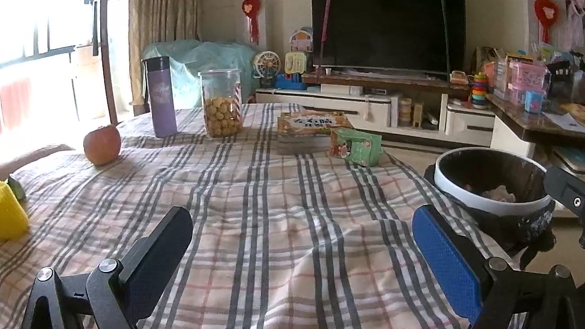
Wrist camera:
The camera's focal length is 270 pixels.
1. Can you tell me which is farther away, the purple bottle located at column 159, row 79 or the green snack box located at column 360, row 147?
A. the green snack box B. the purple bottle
B.
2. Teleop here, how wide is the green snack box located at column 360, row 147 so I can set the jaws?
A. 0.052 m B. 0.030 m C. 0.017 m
A.
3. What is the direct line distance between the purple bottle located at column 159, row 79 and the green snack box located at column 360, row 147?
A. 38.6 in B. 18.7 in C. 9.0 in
B.
